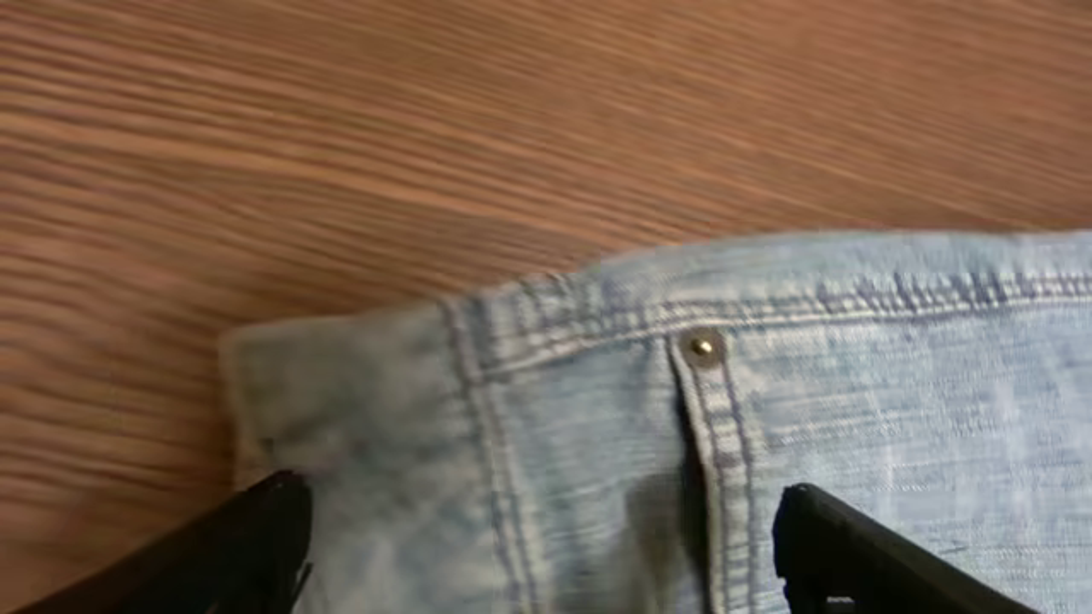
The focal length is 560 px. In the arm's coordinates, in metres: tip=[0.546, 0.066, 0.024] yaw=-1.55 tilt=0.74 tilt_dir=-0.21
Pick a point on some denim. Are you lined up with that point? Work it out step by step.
Denim: at (548, 463)
Where the gripper would land if it went straight down: (520, 495)
Offset right in the picture ≈ 0.005 m
Offset up in the picture ≈ 0.007 m
Picture right, in the arm's axes = (cos(yaw), sin(yaw)) = (cos(-1.55), sin(-1.55)) = (0.021, -1.000)
Picture up, in the arm's axes = (-sin(yaw), cos(yaw)) = (1.000, 0.021)
Move = offset right · picture right + offset up · picture up = 0.005 · (0.021, -1.000) + 0.007 · (1.000, 0.021) = (0.007, -0.005) m
Goal = tip + move = (0.546, 0.066) + (0.007, -0.005) = (0.553, 0.061) m
Distance to move = √(0.007² + (-0.005)²) = 0.009 m
Lined up (within 0.02 m)? 0.009 < 0.02, so yes
